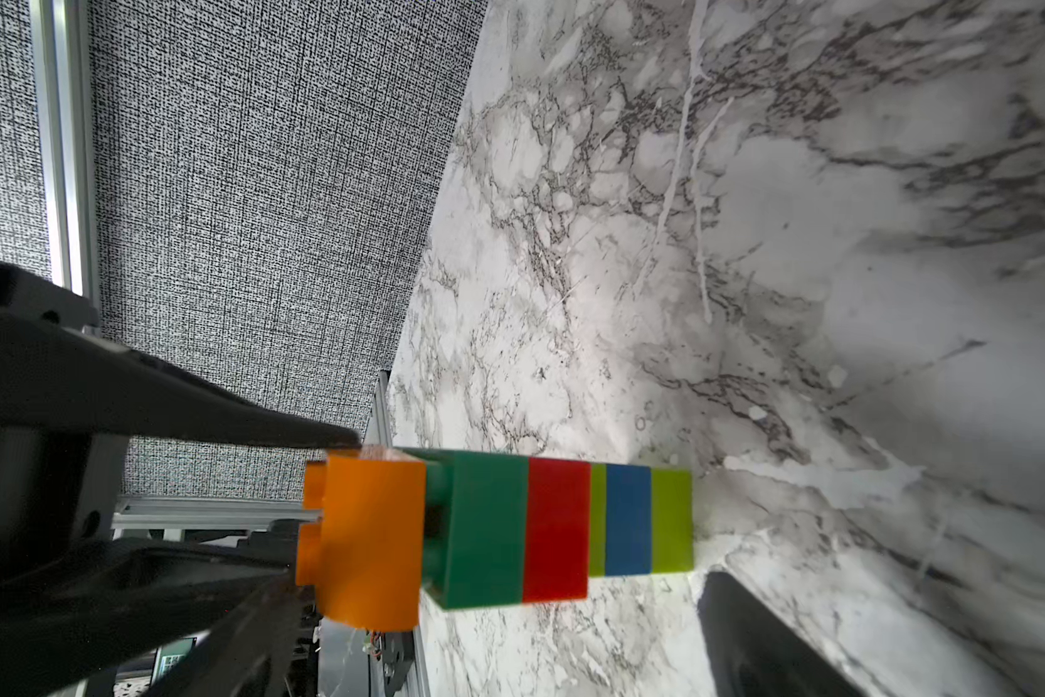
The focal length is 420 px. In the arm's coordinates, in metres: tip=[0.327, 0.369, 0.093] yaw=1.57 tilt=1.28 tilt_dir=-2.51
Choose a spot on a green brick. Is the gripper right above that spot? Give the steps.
Green brick: pixel (671, 480)
Spot straight below the gripper: (734, 598)
Gap right in the picture ≈ -0.007 m
Gap up in the picture ≈ 0.034 m
Picture right, in the arm's axes = (cos(yaw), sin(yaw)) = (cos(1.57), sin(1.57)) = (0.001, 1.000)
Picture up, in the arm's axes = (-sin(yaw), cos(yaw)) = (-1.000, 0.001)
Move = gap right * picture right + gap up * picture up = -0.007 * (0.001, 1.000) + 0.034 * (-1.000, 0.001) = (-0.034, -0.007) m
New position = tip + move = (0.327, 0.369) + (-0.034, -0.007) = (0.293, 0.362) m
Length of the move = sqrt((-0.034)^2 + (-0.007)^2) = 0.035 m
Lined up (within 0.02 m)? 0.035 >= 0.02, so no
